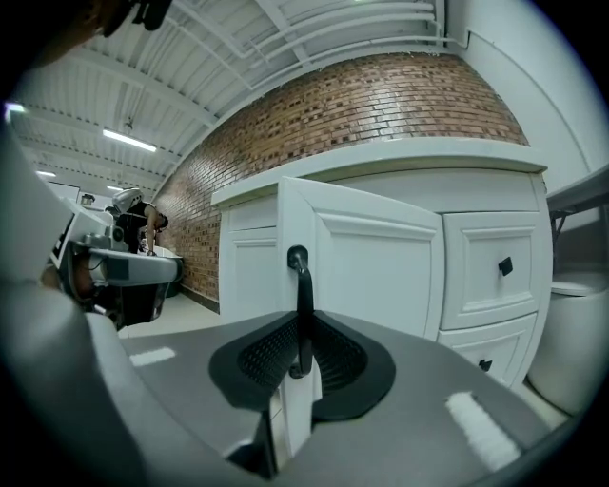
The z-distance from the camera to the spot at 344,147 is 10 inches.
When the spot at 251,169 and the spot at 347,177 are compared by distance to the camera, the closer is the spot at 347,177.
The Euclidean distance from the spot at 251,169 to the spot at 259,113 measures 31 inches.
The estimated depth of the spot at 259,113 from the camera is 50 inches.
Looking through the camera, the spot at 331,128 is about 33 inches away.
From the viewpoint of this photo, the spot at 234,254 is 17 inches away.
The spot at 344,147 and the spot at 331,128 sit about 33 inches from each other.
